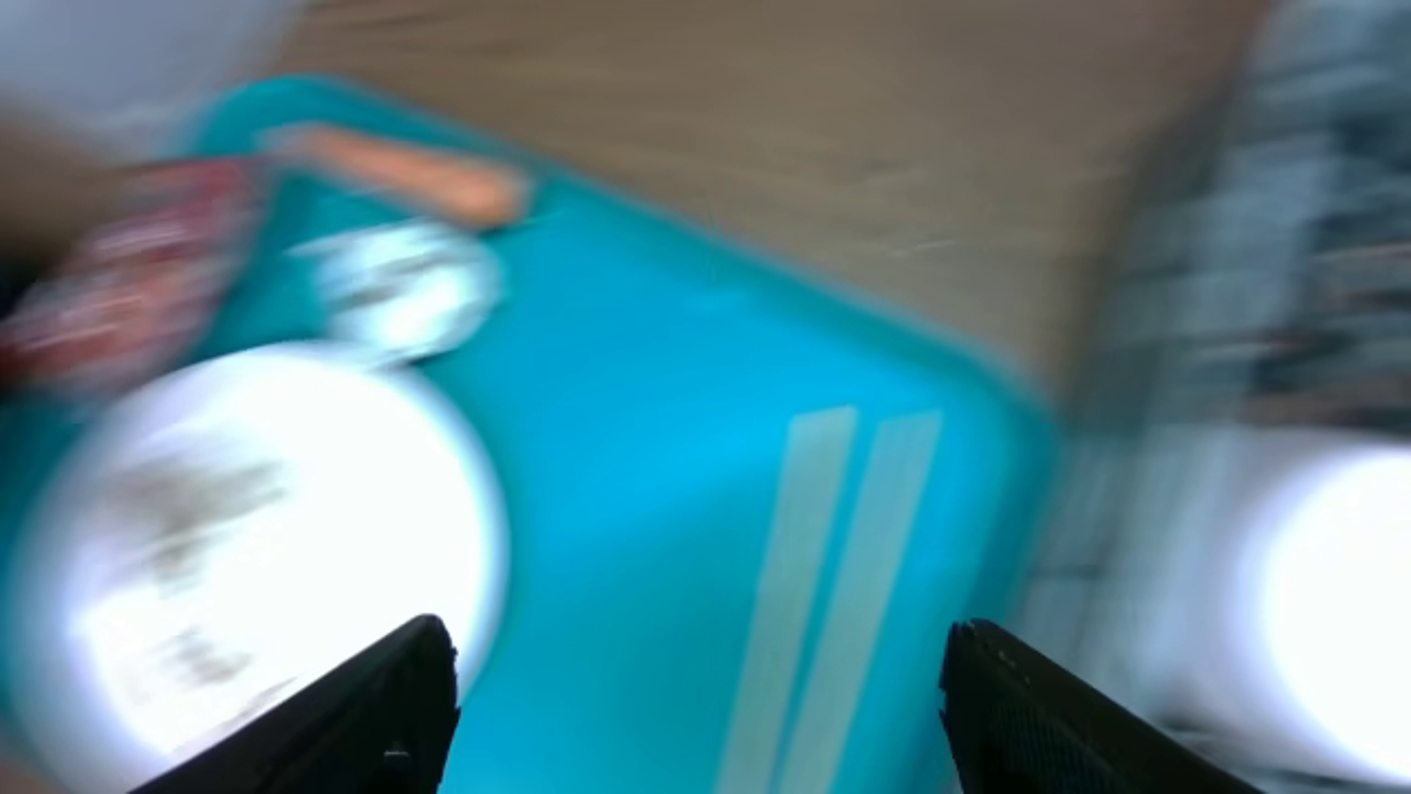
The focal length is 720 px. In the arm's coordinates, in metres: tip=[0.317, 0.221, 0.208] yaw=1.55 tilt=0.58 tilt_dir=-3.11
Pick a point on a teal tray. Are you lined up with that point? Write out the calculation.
Teal tray: pixel (777, 462)
Going straight down, the gripper lands at: (717, 550)
Error right in the picture ≈ 0.025 m
Error up in the picture ≈ 0.038 m
Picture right, in the arm's axes = (cos(yaw), sin(yaw)) = (cos(1.55), sin(1.55)) = (0.021, 1.000)
Picture up, in the arm's axes = (-sin(yaw), cos(yaw)) = (-1.000, 0.021)
Move = error right × picture right + error up × picture up = 0.025 × (0.021, 1.000) + 0.038 × (-1.000, 0.021) = (-0.037, 0.026) m
New position = tip + move = (0.317, 0.221) + (-0.037, 0.026) = (0.280, 0.247) m
Length of the move = √((-0.037)² + 0.026²) = 0.045 m
Lined up (within 0.02 m)? 0.045 ≥ 0.02, so no
